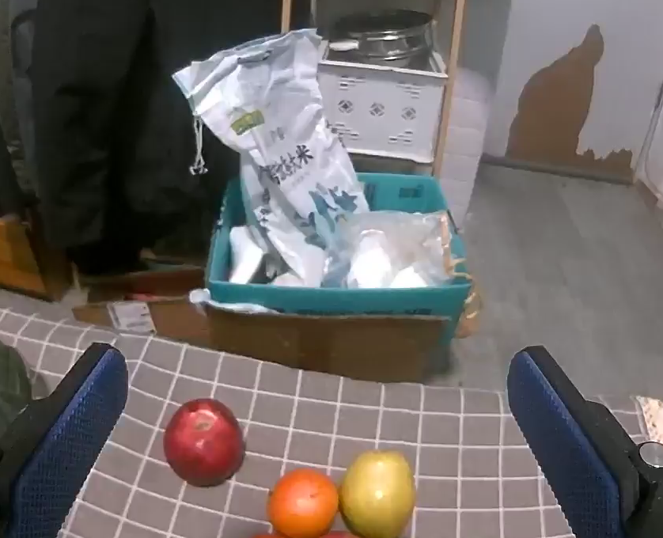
The spot at pixel x=473, y=105 appears at a camera distance of 110.6 cm.
The spot at pixel x=624, y=224 appears at a camera distance of 147.0 cm.
The spot at pixel x=407, y=58 appears at a camera distance of 84.0 cm.
The spot at pixel x=458, y=148 appears at a camera distance of 118.4 cm.
The spot at pixel x=423, y=396 appears at a camera distance of 46.3 cm.
The spot at pixel x=478, y=144 appears at a camera distance of 118.0 cm.
